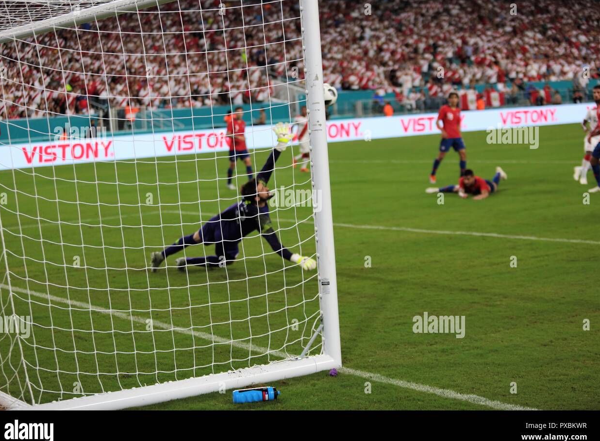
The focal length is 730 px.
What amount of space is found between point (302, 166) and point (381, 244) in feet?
33.1

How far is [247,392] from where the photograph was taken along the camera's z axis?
493cm

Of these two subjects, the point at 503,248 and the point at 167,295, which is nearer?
the point at 167,295

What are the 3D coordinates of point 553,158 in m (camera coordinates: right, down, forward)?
(6.48, -1.59, 18.81)

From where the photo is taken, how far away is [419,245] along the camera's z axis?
387 inches

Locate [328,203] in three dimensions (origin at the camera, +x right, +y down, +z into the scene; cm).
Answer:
(22, -13, 550)

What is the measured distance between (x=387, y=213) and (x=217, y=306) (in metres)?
5.80

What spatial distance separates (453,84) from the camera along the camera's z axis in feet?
116

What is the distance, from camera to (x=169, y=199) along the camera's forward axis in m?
15.3

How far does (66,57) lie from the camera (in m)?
8.46

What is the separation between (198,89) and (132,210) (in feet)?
43.6

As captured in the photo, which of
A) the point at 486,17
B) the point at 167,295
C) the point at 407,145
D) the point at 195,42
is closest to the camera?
the point at 167,295

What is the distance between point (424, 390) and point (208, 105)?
20.0 m

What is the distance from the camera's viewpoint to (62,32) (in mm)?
7641

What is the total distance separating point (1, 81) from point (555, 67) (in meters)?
35.2

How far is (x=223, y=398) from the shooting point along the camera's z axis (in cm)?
501

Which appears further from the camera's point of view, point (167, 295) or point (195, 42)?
point (195, 42)

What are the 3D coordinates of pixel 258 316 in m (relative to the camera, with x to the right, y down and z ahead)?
(-0.35, 0.81, 6.18)

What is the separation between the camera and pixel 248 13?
112 ft

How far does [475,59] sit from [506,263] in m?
30.3

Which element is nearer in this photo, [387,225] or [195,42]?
[387,225]

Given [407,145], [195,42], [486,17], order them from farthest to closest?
[486,17] → [195,42] → [407,145]

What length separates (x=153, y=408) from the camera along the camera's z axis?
15.9 ft
